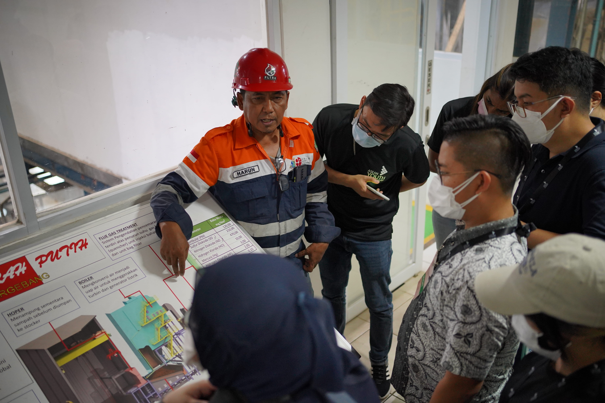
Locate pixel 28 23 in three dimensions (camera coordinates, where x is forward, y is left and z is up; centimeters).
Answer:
(144, 99, 64)

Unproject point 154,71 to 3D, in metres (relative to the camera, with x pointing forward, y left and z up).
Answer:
(1.87, 0.69, 0.61)

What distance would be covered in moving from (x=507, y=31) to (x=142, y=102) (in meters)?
3.32

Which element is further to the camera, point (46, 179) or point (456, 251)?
point (46, 179)

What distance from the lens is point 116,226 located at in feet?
4.93

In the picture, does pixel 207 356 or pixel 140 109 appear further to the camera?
pixel 140 109

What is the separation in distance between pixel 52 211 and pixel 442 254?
139 cm

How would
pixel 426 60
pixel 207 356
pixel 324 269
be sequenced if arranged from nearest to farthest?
pixel 207 356
pixel 324 269
pixel 426 60

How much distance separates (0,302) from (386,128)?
160cm

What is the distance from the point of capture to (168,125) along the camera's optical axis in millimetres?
1971

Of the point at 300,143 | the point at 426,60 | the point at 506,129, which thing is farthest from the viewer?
the point at 426,60

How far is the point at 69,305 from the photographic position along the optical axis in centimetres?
126

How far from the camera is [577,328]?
30.9 inches

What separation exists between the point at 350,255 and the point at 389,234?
26 cm

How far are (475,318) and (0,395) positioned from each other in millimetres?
1272

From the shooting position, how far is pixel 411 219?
10.6 feet

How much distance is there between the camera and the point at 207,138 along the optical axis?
5.42ft

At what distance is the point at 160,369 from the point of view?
3.99 feet

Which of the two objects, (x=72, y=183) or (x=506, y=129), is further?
(x=72, y=183)

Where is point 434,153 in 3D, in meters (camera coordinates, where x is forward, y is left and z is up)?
(2.37, -0.79, 0.29)

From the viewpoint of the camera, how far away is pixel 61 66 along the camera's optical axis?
1559mm

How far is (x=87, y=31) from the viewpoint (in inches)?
63.2

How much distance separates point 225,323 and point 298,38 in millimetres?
1773
